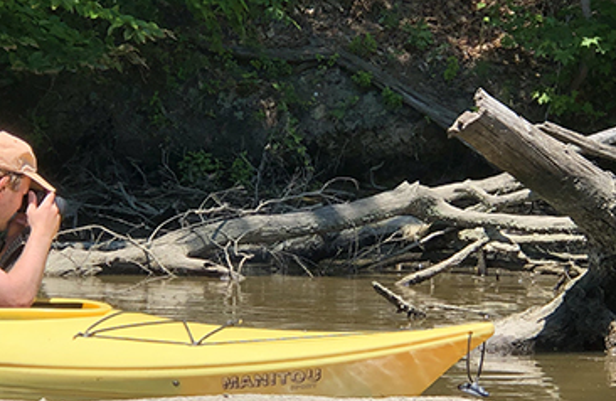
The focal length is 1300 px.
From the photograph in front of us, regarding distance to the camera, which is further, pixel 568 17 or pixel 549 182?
pixel 568 17

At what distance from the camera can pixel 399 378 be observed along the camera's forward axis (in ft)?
16.3

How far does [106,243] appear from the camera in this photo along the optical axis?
10439 millimetres

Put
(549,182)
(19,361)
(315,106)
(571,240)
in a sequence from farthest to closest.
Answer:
(315,106), (571,240), (549,182), (19,361)

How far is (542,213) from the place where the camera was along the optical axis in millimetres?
11537

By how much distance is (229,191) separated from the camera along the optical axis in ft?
36.8

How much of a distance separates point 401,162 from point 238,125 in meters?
1.63

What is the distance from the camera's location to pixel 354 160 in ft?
41.5

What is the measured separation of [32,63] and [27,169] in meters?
6.55

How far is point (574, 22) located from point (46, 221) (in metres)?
8.37

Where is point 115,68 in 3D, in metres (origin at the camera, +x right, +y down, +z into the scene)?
(-1.82, -1.24, 12.24)

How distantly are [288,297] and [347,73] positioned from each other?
4.33m

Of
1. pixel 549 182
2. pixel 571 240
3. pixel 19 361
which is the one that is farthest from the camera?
pixel 571 240

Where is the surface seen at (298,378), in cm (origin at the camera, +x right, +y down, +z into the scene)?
(-3, 66, 480)

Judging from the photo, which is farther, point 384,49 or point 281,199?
point 384,49

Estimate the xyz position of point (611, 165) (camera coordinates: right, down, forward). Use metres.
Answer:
(3.01, -0.34, 12.91)

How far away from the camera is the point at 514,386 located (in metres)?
6.15

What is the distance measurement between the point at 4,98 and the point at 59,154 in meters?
0.82

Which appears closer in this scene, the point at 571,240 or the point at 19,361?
the point at 19,361

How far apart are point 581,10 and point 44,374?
359 inches

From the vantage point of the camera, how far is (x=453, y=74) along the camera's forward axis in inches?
506

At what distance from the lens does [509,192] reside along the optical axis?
33.7ft

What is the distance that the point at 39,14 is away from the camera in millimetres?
11053
